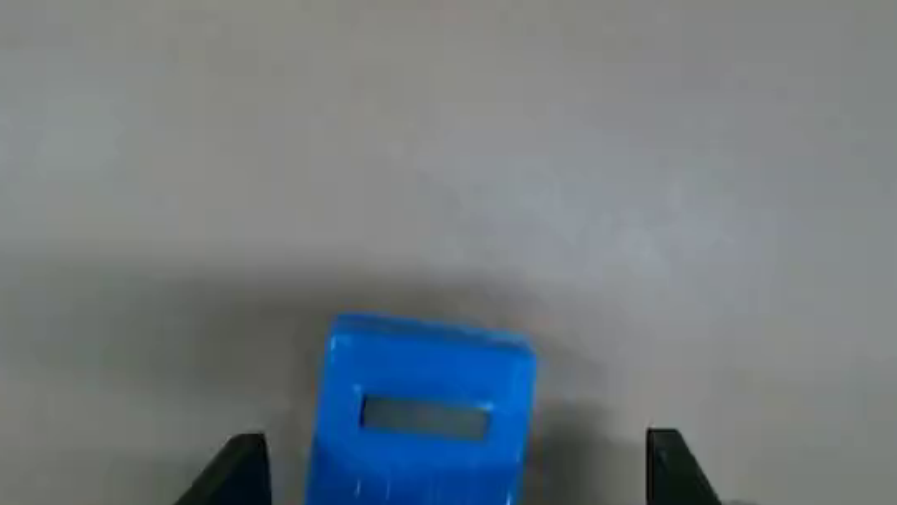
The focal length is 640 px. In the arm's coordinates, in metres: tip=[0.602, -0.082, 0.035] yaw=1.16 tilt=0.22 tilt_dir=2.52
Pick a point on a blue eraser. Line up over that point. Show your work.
Blue eraser: at (409, 462)
Spot straight below the gripper: (463, 436)
Offset right in the image ≈ -0.013 m
Offset up in the image ≈ -0.003 m
Image right, in the arm's axes = (cos(yaw), sin(yaw)) = (cos(1.16), sin(1.16)) = (0.399, 0.917)
Image up, in the arm's axes = (-sin(yaw), cos(yaw)) = (-0.917, 0.399)
Move = offset right × image right + offset up × image up = -0.013 × (0.399, 0.917) + (-0.003) × (-0.917, 0.399) = (-0.002, -0.013) m
New position = tip + move = (0.602, -0.082) + (-0.002, -0.013) = (0.600, -0.095) m
Distance to move = √((-0.002)² + (-0.013)²) = 0.013 m
Already lined up (within 0.02 m)? 0.013 < 0.02, so yes
